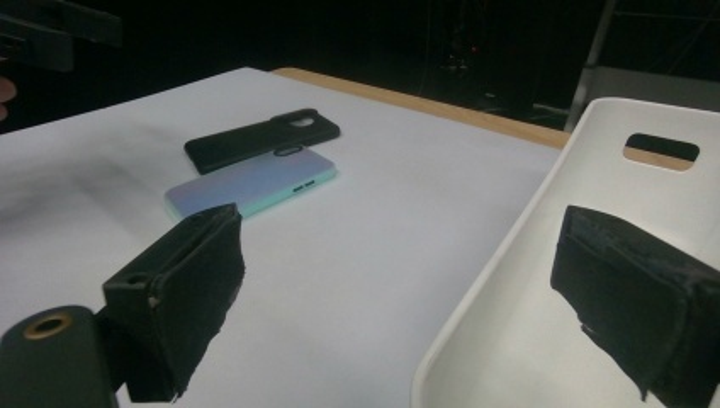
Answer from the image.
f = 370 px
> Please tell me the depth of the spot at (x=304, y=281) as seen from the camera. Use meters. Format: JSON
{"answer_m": 0.252}
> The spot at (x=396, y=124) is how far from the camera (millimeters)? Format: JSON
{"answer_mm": 458}
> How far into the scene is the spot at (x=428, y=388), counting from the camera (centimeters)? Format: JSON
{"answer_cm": 9.9}
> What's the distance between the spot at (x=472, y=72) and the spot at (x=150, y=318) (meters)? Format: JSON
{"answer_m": 2.151}
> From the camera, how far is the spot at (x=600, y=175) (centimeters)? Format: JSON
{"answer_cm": 27.6}
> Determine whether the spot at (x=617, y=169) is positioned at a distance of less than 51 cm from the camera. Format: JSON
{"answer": true}
